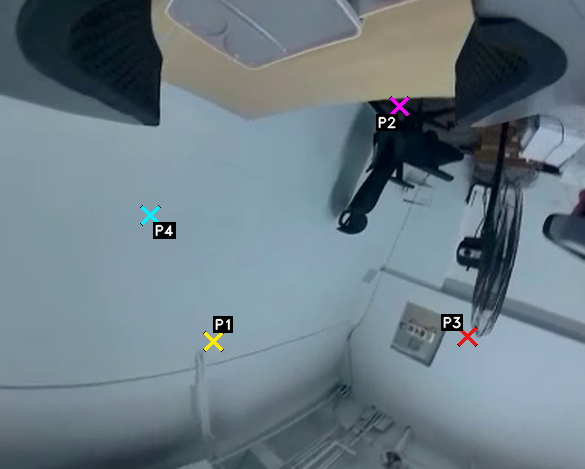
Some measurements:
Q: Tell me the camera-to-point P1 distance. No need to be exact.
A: 1.2m
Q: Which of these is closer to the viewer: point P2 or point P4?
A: point P4
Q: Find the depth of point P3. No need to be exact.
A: 1.6m
